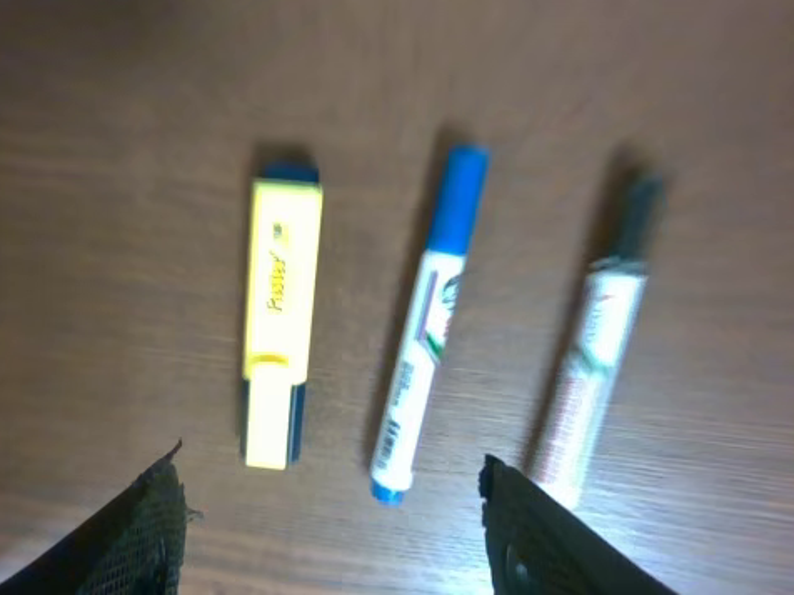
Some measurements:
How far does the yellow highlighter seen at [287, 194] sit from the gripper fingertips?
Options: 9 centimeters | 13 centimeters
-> 13 centimeters
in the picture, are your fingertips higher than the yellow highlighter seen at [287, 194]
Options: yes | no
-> no
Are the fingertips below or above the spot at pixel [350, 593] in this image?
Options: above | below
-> above
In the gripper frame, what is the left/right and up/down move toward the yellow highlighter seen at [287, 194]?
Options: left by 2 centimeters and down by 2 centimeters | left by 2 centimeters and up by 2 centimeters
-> left by 2 centimeters and up by 2 centimeters
